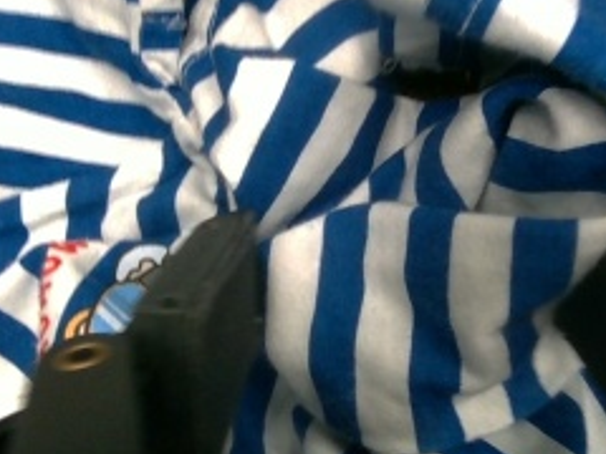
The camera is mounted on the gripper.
(1) Looking at this photo, what's the depth of the blue-white striped shirt at (420, 228)?
Solution: Looking through the camera, the blue-white striped shirt at (420, 228) is about 8.2 cm away.
(2) What's the distance between the blue-white striped shirt at (420, 228) and the spot at pixel (44, 122)?
Solution: The blue-white striped shirt at (420, 228) and the spot at pixel (44, 122) are 11.4 cm apart.
(3) Is the distance from the camera to the spot at pixel (329, 127) greater than the distance to the spot at pixel (13, 374)? True or false?
Solution: false
(4) Please tell me whether the spot at pixel (44, 122) or the spot at pixel (397, 334) is farther from the camera.
Solution: Depth comparison of the spot at pixel (44, 122) and the spot at pixel (397, 334): the farther is the spot at pixel (44, 122).
(5) Which object lies further away from the lens, the spot at pixel (117, 192) or the spot at pixel (301, 142)?
Solution: In this photo, of the spot at pixel (117, 192) and the spot at pixel (301, 142), the more distant one is the spot at pixel (117, 192).
(6) I'd like to know the distance between the spot at pixel (301, 142) and the spot at pixel (329, 127).
Solution: Measured in 3D, the distance from the spot at pixel (301, 142) to the spot at pixel (329, 127) is 0.6 cm.
(7) Tell me the distance from the viewpoint to the spot at pixel (576, 104).
Solution: As far as I can tell, the spot at pixel (576, 104) is 7.0 cm from the camera.
